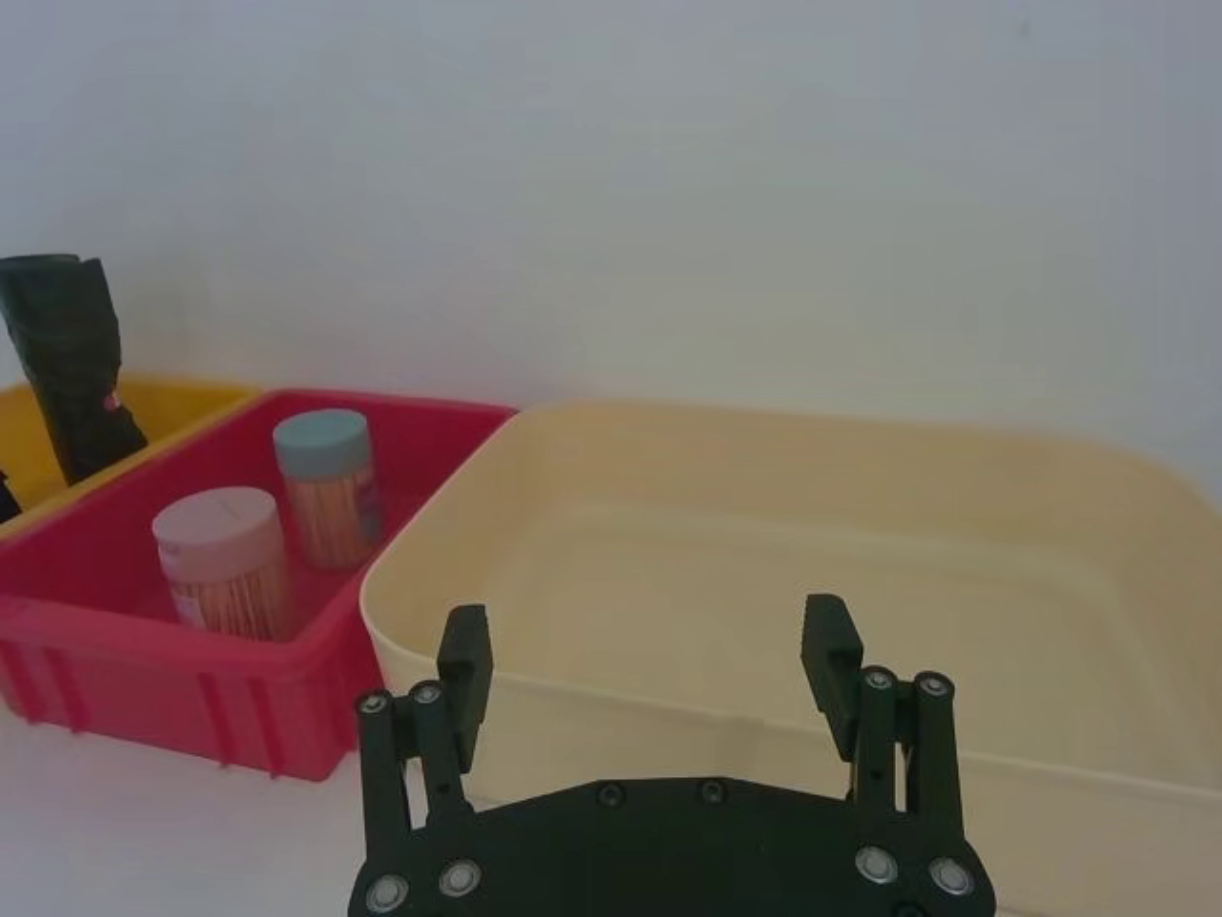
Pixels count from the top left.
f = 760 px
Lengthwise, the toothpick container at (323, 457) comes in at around 3 inches.
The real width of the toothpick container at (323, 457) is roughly 2 inches.
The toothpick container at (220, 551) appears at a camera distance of 12 inches.
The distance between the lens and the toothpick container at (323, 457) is 16 inches.
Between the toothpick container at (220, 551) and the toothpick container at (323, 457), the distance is 4 inches.
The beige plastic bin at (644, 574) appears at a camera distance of 17 inches.
